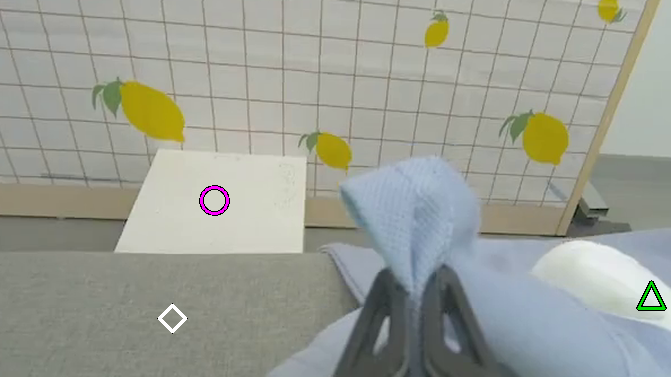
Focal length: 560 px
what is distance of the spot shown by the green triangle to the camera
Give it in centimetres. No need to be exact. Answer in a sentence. The spot shown by the green triangle sits 24 centimetres from the camera.
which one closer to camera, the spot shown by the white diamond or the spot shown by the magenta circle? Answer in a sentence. For the spot shown by the white diamond versus the spot shown by the magenta circle, closer to the camera is the spot shown by the white diamond.
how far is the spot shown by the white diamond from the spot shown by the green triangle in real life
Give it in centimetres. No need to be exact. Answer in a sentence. The segment joining the spot shown by the green triangle and the spot shown by the white diamond has a length of 25 centimetres.
